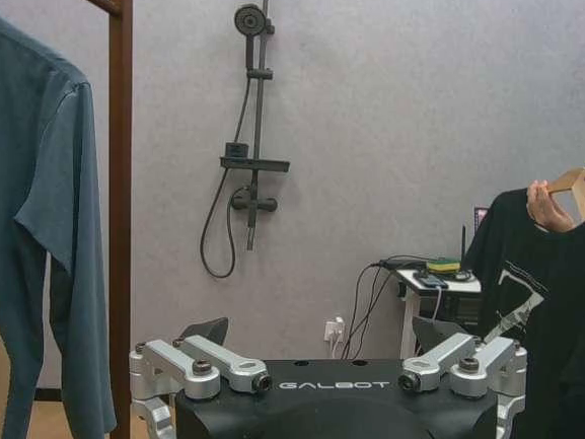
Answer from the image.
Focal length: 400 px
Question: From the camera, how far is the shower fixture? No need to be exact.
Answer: 1.7 metres

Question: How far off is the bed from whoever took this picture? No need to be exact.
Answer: Not in this picture

